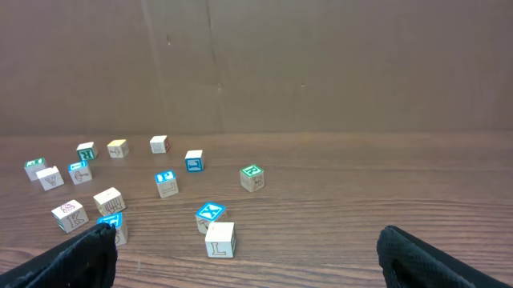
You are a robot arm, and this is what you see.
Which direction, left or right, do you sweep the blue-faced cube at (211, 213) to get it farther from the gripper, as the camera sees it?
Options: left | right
left

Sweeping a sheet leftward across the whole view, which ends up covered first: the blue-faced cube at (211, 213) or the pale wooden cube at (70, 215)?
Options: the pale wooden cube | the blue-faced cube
the blue-faced cube

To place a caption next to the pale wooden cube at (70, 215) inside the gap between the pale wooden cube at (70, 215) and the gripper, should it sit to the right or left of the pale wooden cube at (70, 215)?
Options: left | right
right

